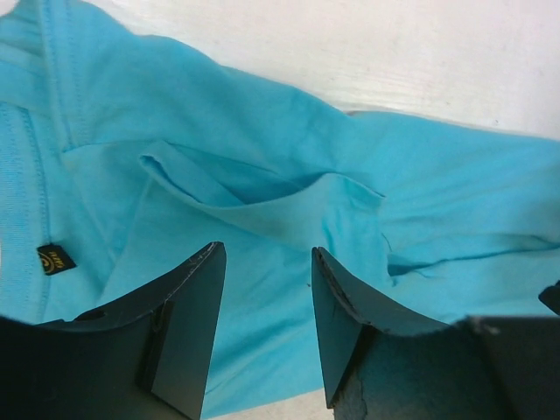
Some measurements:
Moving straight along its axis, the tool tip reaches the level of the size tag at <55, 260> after 10 millimetres.
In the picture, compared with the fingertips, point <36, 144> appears higher.
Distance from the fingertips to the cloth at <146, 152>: 85 millimetres.
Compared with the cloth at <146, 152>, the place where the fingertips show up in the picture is lower.
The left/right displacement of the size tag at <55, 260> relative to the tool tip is 110 millimetres left.
